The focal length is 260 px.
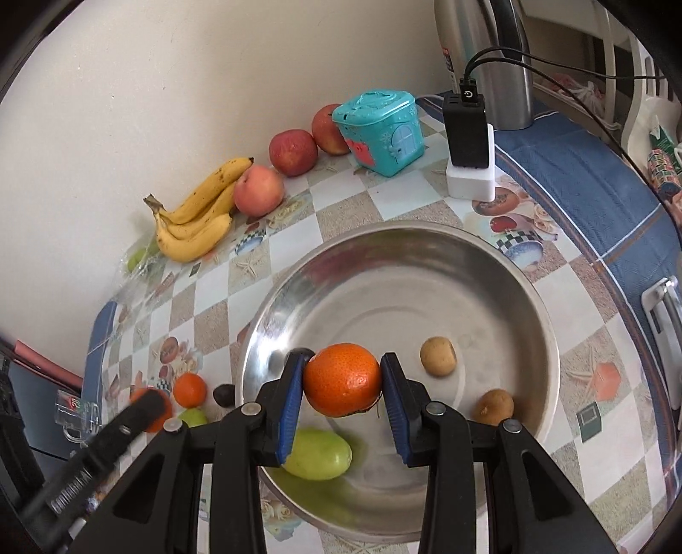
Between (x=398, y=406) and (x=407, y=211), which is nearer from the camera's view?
(x=398, y=406)

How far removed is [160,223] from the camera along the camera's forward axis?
375mm

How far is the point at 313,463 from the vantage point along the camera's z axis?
14.2 cm

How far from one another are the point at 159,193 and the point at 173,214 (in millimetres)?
102

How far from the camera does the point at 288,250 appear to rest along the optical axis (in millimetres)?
290

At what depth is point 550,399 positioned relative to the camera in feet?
0.338

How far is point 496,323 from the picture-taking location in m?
0.164

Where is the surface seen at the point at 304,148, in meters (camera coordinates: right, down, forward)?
(-0.051, -0.205, 0.330)

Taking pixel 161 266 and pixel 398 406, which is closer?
pixel 398 406

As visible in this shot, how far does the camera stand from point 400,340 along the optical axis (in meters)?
0.195

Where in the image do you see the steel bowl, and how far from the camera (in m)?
(503, 272), 0.154 m

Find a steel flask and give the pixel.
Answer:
(490, 55)

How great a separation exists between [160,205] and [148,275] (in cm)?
18.4

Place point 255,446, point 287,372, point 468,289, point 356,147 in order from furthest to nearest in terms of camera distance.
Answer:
point 356,147 → point 468,289 → point 287,372 → point 255,446

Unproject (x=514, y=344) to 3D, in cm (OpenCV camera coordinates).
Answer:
(12.0, 3.6, 14.8)

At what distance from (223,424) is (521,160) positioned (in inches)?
13.71

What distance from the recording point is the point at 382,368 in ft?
0.366

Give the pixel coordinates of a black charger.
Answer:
(467,128)

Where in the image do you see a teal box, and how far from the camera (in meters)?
(380, 129), 0.227 meters

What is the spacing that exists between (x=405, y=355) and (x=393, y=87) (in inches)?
16.97

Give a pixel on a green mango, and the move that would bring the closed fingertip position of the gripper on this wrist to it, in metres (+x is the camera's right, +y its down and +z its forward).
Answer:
[318,453], offset (-0.015, 0.066, 0.016)

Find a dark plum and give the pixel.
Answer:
(308, 351)

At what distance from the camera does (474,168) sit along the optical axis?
0.671ft
